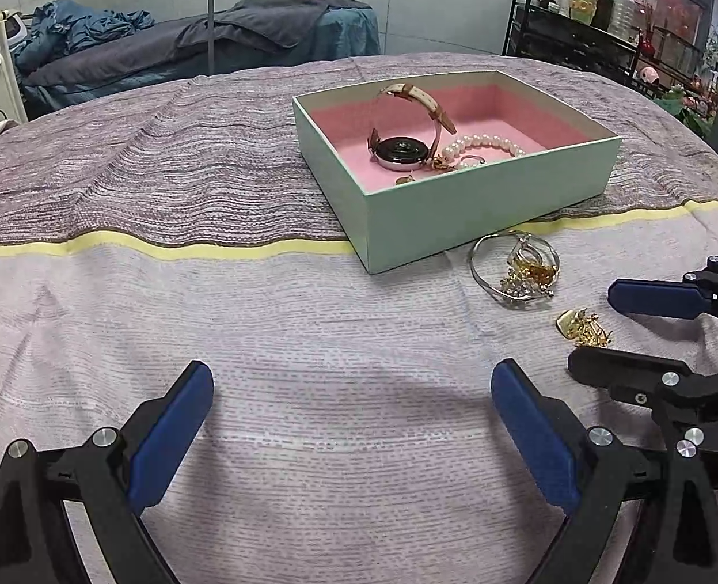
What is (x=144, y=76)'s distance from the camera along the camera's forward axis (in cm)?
79.0

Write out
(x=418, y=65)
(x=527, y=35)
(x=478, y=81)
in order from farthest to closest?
(x=527, y=35), (x=418, y=65), (x=478, y=81)

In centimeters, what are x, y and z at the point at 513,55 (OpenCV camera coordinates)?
(43.7, -64.2, 74.9)

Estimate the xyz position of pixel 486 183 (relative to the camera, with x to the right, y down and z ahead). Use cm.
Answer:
(6.3, -5.3, 16.1)

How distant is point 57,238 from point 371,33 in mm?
1143

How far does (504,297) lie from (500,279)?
0.51 inches

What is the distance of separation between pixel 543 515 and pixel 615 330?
9.8cm

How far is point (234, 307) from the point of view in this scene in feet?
0.527

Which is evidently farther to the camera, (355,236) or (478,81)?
(478,81)

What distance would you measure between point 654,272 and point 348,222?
0.638 ft

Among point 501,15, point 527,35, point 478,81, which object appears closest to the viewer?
point 478,81

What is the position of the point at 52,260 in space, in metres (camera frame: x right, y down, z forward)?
(-0.201, -0.016, 0.167)

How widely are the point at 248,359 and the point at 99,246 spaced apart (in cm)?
12.8

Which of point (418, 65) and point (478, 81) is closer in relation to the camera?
point (478, 81)

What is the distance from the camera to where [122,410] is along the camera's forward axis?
11.4 cm

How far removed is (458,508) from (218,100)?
41.2 centimetres

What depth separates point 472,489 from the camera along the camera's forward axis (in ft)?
0.350

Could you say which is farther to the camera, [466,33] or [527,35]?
[466,33]

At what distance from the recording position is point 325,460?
0.114 metres

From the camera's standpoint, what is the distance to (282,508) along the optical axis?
0.101 meters

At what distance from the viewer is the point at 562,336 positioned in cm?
14.7

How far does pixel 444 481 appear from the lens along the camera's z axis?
10.9 centimetres

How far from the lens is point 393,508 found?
10.4 centimetres
